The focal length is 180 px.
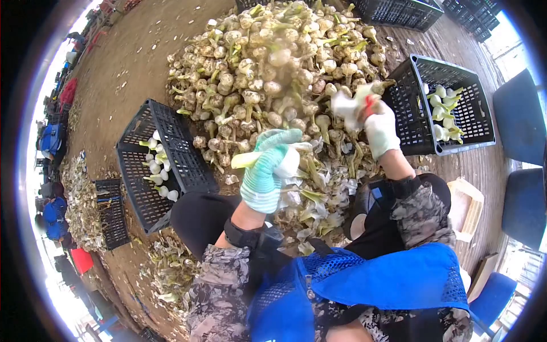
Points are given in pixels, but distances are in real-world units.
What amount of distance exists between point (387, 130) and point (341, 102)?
112mm

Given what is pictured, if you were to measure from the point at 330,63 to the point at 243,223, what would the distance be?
1.863ft

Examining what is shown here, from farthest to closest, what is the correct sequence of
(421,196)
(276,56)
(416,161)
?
(416,161) > (276,56) > (421,196)

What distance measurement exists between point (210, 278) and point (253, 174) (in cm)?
20.1

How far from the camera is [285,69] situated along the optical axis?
1.649 ft

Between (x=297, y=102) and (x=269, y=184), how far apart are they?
406 mm

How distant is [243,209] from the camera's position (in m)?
0.26

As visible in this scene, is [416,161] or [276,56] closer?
[276,56]

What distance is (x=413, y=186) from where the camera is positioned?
0.803 ft

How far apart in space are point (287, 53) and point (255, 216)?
0.48 meters

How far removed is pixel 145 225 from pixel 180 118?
0.47 meters

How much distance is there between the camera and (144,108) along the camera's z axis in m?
0.45

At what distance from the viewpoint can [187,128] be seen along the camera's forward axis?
647 millimetres

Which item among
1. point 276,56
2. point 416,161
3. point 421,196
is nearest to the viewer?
point 421,196

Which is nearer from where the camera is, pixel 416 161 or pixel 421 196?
pixel 421 196

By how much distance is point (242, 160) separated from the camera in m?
0.23

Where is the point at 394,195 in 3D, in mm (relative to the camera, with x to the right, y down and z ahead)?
(196, 38, 284)

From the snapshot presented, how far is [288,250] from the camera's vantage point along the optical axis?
64.3cm

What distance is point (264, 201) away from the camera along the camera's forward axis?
0.25 m

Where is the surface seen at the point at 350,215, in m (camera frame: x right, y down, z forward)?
(0.242, 0.160, 0.649)

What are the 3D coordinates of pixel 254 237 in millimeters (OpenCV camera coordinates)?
(-54, 97, 259)

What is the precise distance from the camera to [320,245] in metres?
0.42
